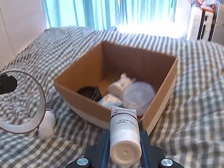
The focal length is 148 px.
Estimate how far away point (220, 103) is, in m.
0.26
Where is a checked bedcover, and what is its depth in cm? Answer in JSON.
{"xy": [220, 115], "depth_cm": 24.0}
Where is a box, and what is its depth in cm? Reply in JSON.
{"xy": [162, 69], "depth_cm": 35.2}
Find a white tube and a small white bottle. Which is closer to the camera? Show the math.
White tube: pixel (124, 133), depth ~ 9.9 cm
Small white bottle: pixel (47, 122), depth ~ 31.5 cm
Depths: 9.9 < 31.5
Answer: white tube
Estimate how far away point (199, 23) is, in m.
1.56
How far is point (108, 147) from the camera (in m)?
0.10
